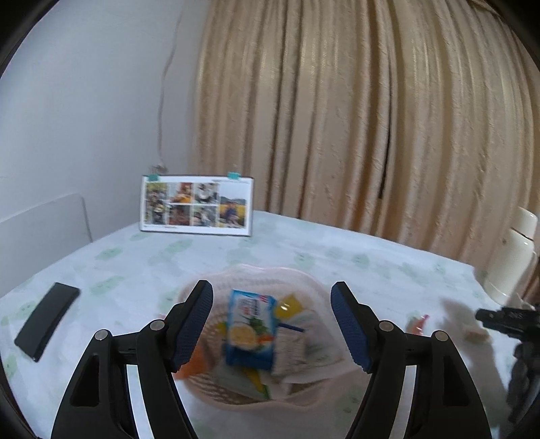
Do you think the spot at column 433, row 287 or the spot at column 252, row 68 is closer to the camera?
a) the spot at column 252, row 68 b) the spot at column 433, row 287
b
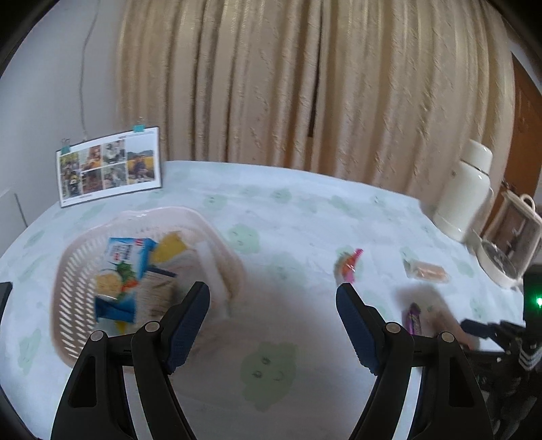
Do you think the spot at column 439, row 166 or the spot at column 257, row 268 is closer to the camera?
a) the spot at column 257, row 268 b) the spot at column 439, row 166
a
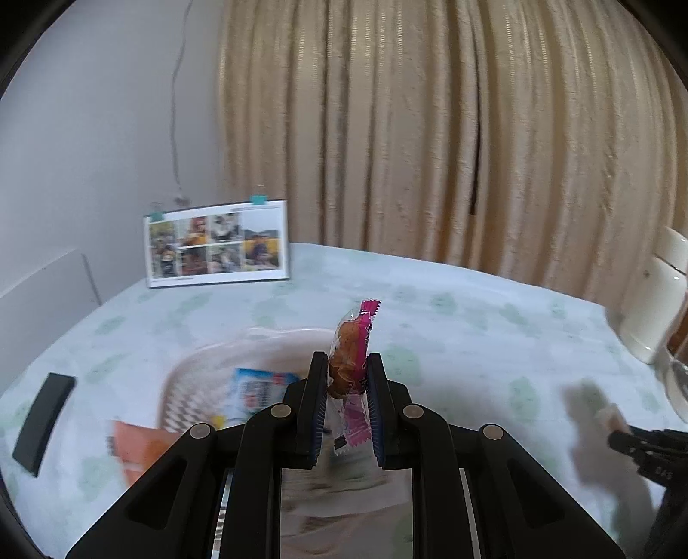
Do you think the spot at column 189, row 306 or the spot at column 260, row 136 is closer to the camera?
a) the spot at column 189, row 306 b) the spot at column 260, row 136
a
